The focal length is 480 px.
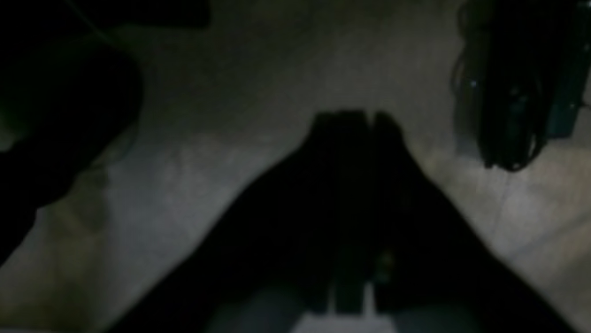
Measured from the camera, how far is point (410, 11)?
2.225 ft

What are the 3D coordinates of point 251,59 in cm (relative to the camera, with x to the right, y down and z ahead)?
(-6.6, -16.5, 75.8)

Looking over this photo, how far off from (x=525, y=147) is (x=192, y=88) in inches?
20.98

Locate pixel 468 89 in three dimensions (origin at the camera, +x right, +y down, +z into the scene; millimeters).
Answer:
(273, -121, 736)

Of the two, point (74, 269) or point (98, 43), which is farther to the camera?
point (74, 269)

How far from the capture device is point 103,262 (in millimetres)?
1083

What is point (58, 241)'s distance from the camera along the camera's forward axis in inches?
41.85

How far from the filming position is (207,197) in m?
0.937

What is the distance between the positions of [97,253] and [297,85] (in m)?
0.606

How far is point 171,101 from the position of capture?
823mm

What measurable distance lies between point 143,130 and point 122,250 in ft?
1.047

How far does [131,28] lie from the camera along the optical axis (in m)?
0.758

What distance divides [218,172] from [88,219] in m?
0.312

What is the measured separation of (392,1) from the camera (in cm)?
67.4

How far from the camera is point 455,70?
719 mm

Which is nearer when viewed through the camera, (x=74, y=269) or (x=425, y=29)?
(x=425, y=29)

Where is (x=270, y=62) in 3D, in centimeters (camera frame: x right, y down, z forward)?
(-3.7, -16.1, 75.6)

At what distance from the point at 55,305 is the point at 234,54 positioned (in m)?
0.822

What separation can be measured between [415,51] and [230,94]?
303mm

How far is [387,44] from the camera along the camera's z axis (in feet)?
2.339
